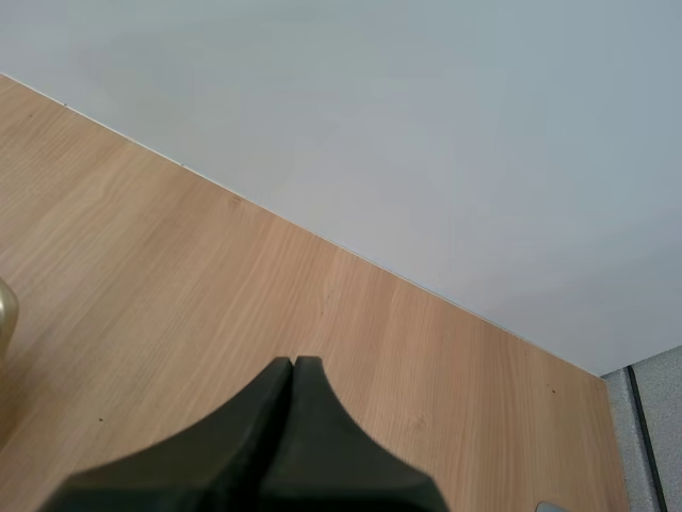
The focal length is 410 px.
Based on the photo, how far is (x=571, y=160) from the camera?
0.358m

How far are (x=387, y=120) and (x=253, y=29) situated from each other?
135mm

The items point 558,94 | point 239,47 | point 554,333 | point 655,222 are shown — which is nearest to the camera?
point 558,94

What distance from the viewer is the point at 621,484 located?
47.5cm

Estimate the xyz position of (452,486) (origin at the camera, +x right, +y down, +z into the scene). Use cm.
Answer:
(10.4, 21.7, 39.3)

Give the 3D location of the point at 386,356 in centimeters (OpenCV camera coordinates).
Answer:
(4.6, 10.4, 44.4)

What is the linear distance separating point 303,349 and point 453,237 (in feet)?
0.658

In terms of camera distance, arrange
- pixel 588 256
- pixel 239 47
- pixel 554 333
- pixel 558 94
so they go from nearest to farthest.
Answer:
pixel 558 94
pixel 239 47
pixel 588 256
pixel 554 333

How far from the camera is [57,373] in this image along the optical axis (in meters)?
0.315

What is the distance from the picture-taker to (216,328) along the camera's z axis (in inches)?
15.21

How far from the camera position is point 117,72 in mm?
405

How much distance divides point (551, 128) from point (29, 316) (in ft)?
1.489

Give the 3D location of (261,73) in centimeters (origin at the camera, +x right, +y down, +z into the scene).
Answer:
(-7.3, -16.7, 36.7)

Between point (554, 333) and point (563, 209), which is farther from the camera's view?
point (554, 333)

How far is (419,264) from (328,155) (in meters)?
0.171

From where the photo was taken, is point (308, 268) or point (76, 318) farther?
point (308, 268)

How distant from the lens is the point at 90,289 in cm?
35.9

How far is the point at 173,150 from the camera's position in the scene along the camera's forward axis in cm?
46.3

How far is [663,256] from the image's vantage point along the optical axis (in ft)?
1.327

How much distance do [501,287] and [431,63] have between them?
0.275 metres

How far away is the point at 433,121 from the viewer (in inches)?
14.28

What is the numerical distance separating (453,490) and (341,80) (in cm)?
39.1
